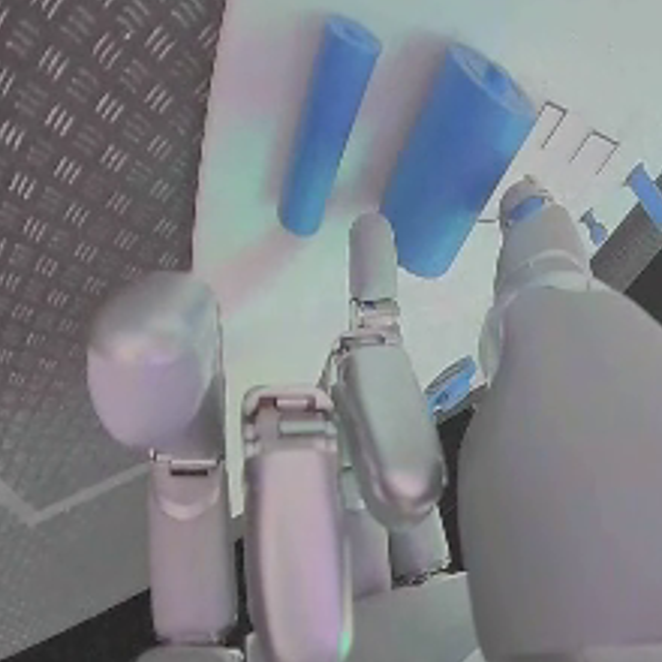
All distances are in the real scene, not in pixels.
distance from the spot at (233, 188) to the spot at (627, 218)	38 centimeters
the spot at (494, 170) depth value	11 centimeters
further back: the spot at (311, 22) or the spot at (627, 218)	the spot at (627, 218)
